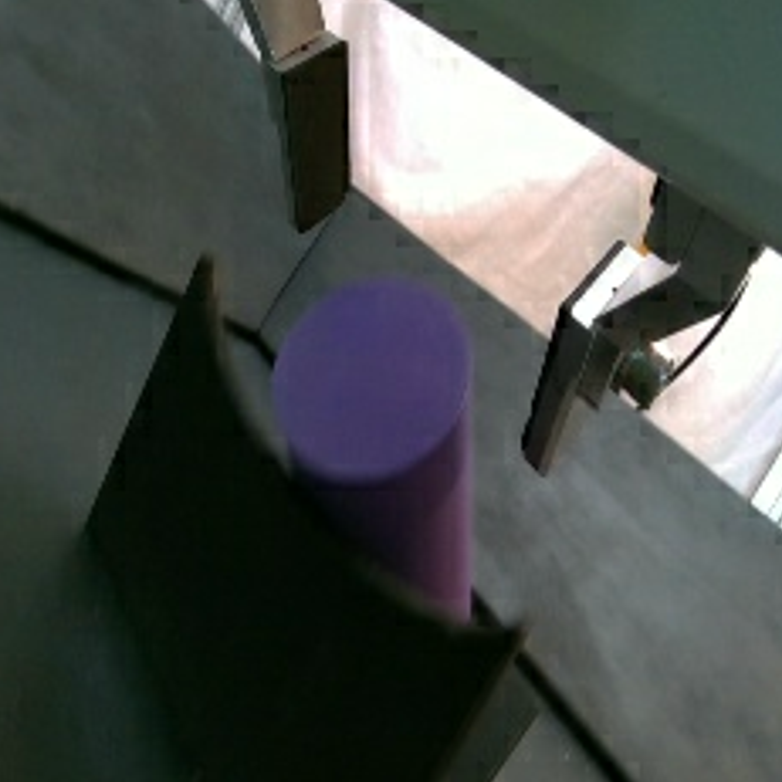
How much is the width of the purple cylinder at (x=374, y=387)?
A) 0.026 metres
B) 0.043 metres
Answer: B)
